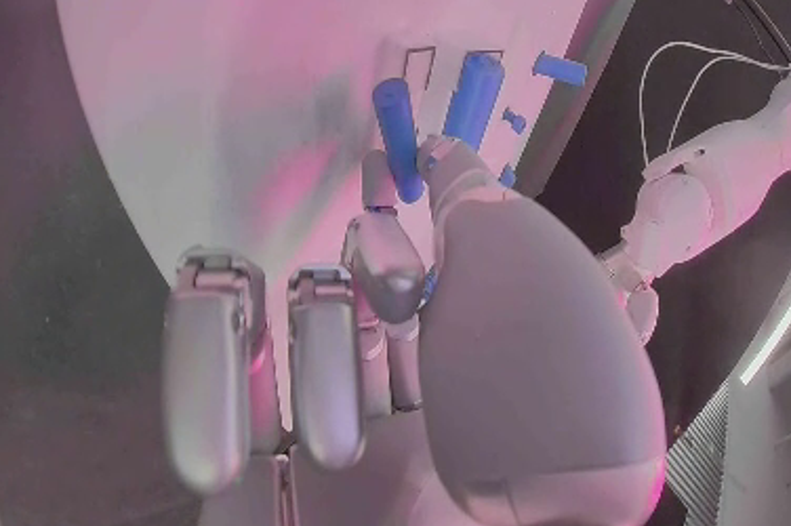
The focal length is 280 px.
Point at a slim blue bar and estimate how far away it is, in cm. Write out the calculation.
Pixel: (476, 95)
Edge pixels: (455, 93), (494, 105)
Size in pixels = √((494 − 455)² + (105 − 93)²) = 41 px
Real size ≈ 2.2 cm
Depth = focal length × real size / size in pixels = 280 × 2.2 / 41 = 15.0 cm
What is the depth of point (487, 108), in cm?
14.6
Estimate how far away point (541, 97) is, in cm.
29.7
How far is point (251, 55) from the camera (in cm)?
7.3
